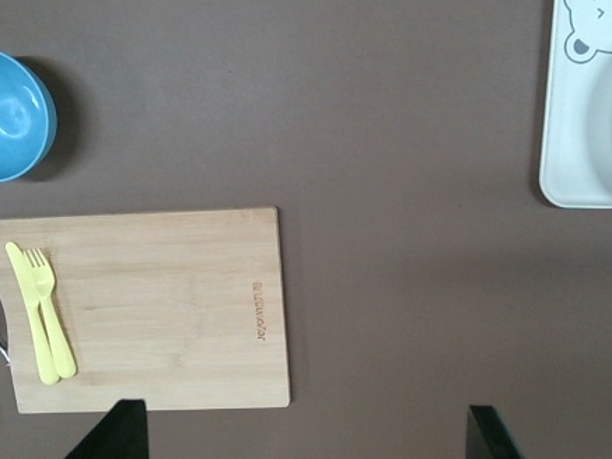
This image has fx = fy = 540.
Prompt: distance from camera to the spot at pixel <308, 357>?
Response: I'd estimate 64.6 cm.

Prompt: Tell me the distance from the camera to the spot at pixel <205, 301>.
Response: 62.9 cm.

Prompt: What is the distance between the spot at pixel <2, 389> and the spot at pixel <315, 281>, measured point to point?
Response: They're about 41.2 cm apart.

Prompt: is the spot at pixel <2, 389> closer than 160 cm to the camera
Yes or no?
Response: Yes

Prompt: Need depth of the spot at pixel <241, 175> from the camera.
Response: It's 60.9 cm away.

